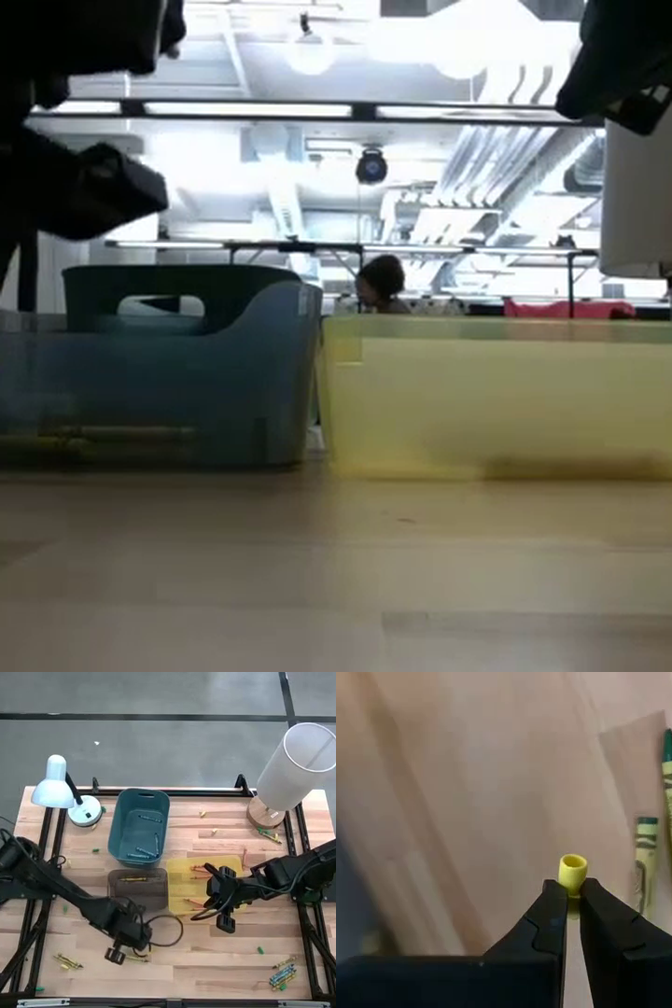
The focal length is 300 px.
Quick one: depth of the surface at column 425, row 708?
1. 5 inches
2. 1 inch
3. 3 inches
1
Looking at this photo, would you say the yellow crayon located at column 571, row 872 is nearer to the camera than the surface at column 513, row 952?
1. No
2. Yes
1
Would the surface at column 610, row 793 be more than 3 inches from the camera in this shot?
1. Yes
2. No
1
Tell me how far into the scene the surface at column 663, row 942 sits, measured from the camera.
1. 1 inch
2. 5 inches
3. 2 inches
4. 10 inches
3
